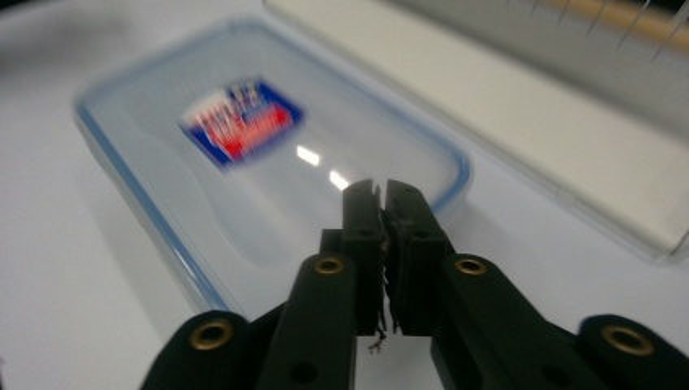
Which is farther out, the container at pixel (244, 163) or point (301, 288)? The container at pixel (244, 163)
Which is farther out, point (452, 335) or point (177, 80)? Point (177, 80)
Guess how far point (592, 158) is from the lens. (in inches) Roughly 8.6 in
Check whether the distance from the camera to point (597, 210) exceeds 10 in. Nope
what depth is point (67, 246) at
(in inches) Roughly 8.6 in
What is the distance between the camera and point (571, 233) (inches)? Roughly 8.0 in
